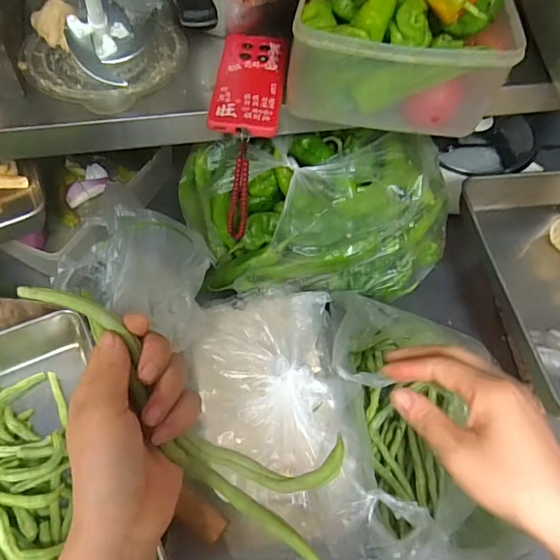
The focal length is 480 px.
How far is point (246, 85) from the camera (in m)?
0.531
